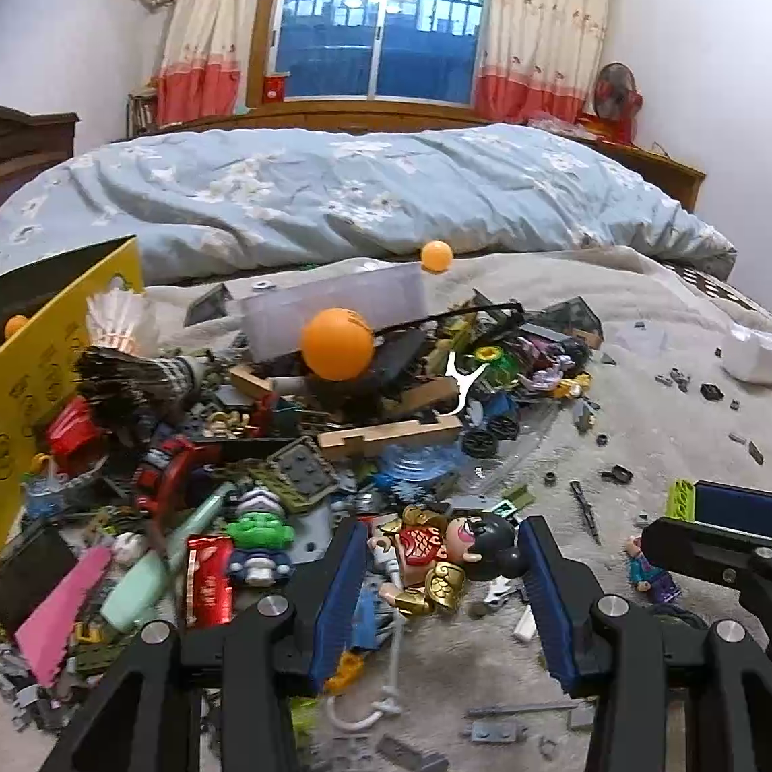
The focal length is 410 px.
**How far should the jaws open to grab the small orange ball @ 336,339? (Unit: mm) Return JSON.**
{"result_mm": 38}

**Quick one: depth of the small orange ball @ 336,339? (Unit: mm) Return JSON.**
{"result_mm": 201}

